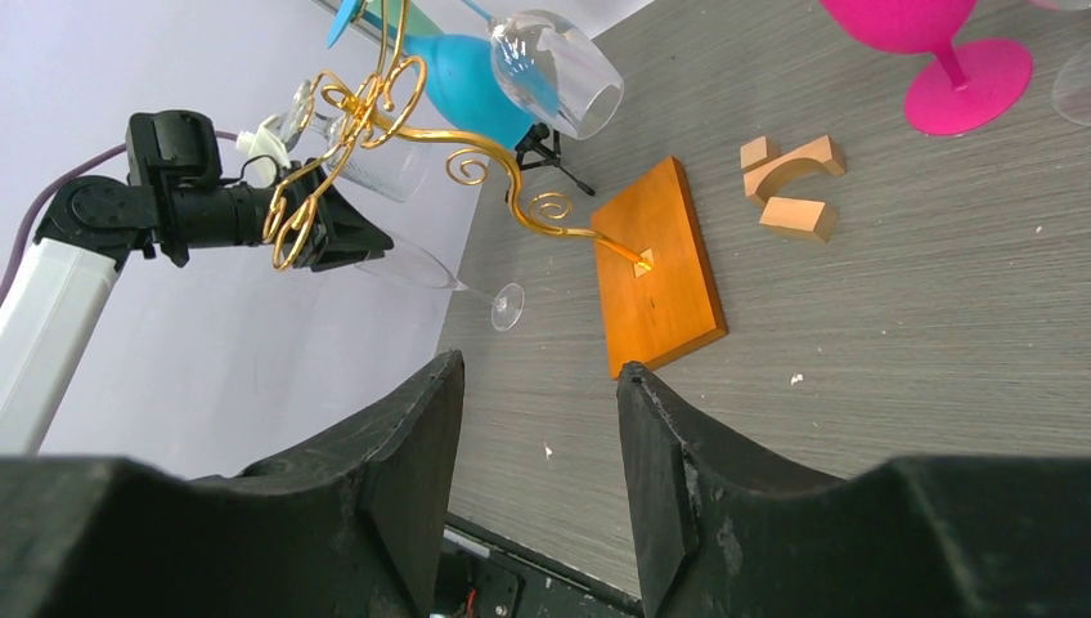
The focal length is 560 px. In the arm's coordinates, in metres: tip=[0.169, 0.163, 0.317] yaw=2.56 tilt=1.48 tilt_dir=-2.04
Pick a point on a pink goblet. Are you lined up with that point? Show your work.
Pink goblet: at (968, 86)
Spot straight below the gripper: (944, 520)
Offset right in the picture: about 0.109 m
Offset up in the picture: about 0.276 m
Picture right, in the arm's axes = (cos(yaw), sin(yaw)) = (cos(2.56), sin(2.56)) = (-0.836, 0.549)
Picture up, in the arm's axes = (-sin(yaw), cos(yaw)) = (-0.549, -0.836)
Move = offset right * picture right + offset up * picture up = 0.109 * (-0.836, 0.549) + 0.276 * (-0.549, -0.836) = (-0.243, -0.171) m
Target = tip + move = (0.169, 0.163) + (-0.243, -0.171) = (-0.074, -0.008) m
Length of the move = sqrt((-0.243)^2 + (-0.171)^2) = 0.297 m
Lined up (within 0.02 m)? 0.297 >= 0.02, so no
